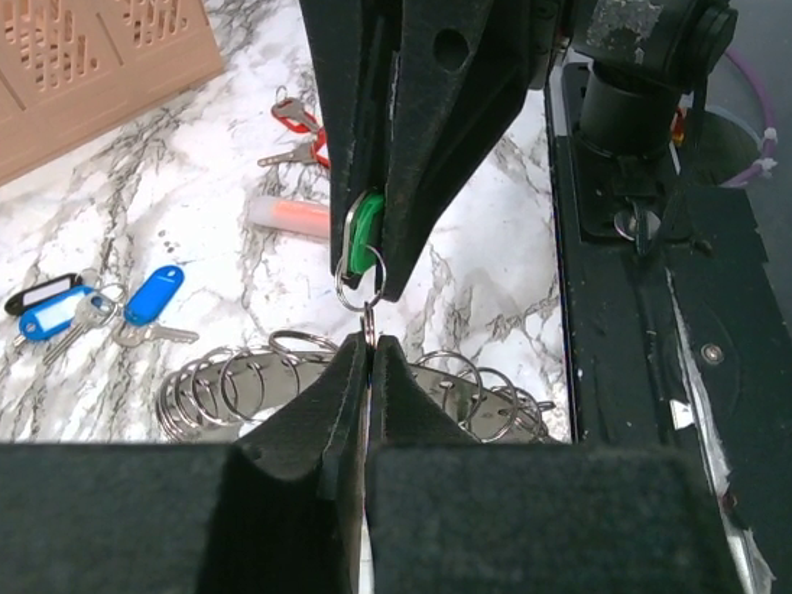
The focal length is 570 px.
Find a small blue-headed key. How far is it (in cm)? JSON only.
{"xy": [142, 310], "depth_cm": 35.2}
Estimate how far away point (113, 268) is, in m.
0.382
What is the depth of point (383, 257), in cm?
16.3
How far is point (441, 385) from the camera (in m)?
0.314
